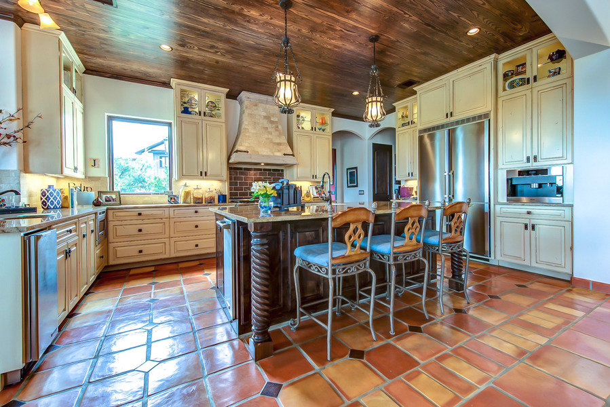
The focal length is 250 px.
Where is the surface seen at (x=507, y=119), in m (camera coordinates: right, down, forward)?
(2.84, -1.18, 3.49)

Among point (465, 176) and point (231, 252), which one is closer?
point (231, 252)

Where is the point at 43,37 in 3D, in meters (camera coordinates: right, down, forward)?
(-2.93, -1.86, 2.80)

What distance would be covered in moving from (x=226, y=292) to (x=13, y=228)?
1.43m

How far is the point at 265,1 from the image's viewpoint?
2.48 m

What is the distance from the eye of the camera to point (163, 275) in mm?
3467

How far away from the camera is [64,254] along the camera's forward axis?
207 cm

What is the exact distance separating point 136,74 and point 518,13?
5206 mm

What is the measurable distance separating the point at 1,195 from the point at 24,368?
198cm

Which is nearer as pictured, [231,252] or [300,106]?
[231,252]

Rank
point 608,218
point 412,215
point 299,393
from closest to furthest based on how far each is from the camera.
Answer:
point 299,393 → point 412,215 → point 608,218

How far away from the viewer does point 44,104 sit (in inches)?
111

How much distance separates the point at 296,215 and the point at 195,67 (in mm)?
3378

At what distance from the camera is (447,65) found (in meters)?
3.86

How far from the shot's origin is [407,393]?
4.37ft

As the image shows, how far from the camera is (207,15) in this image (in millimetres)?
2670

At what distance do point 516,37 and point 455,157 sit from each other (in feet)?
5.31

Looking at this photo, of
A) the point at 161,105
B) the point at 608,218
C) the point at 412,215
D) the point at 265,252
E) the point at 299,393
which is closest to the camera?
the point at 299,393

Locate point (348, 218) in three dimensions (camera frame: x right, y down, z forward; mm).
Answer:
(283, 95, 1624)

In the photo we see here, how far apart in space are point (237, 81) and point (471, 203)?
4.27 m

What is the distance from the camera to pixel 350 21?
2.80 meters

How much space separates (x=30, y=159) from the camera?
9.04ft

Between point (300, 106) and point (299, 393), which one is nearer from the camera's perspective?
point (299, 393)
